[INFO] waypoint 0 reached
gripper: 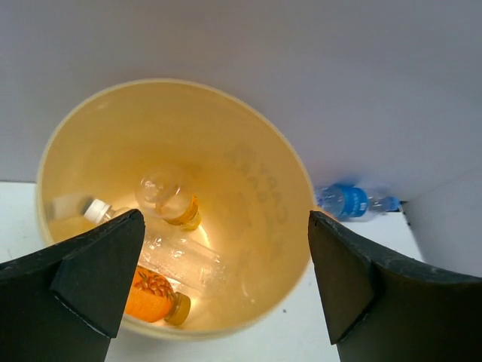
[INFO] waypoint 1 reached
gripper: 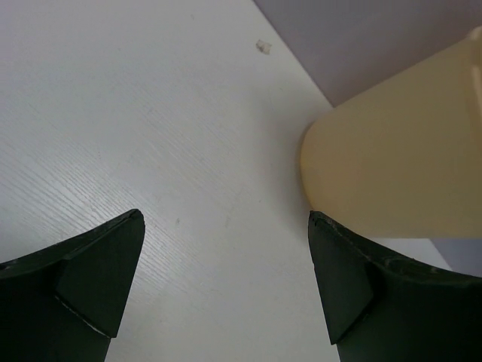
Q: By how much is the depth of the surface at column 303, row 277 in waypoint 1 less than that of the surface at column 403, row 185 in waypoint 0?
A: 252 millimeters.
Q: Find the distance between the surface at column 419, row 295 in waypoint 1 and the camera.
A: 58 millimeters.
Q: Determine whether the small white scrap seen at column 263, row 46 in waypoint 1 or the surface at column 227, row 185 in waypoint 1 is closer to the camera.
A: The surface at column 227, row 185 in waypoint 1.
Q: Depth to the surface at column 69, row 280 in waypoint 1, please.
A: 84 millimeters.
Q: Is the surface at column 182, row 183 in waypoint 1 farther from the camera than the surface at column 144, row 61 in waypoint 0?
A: Yep.
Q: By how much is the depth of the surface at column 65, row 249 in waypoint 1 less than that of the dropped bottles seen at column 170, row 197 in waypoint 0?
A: 317 millimeters.
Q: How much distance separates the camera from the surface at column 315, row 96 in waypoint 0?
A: 361 millimeters.
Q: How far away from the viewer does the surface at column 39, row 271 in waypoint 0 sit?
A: 72 millimeters.
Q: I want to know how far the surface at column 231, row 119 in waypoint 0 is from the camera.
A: 329 millimeters.
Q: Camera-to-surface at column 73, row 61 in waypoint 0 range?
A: 270 millimeters.
